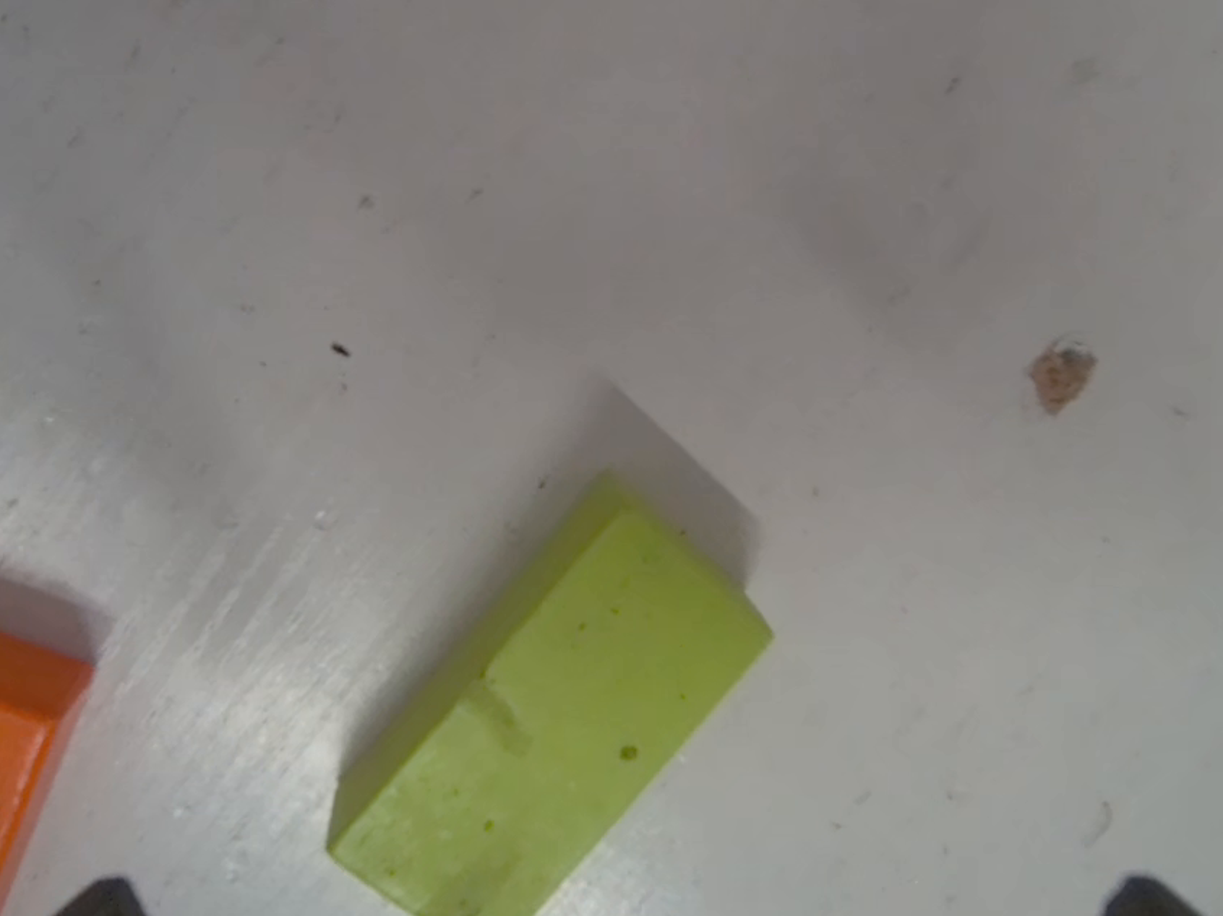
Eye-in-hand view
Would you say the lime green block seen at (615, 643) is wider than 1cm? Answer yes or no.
Yes.
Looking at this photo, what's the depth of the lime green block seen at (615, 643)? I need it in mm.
135
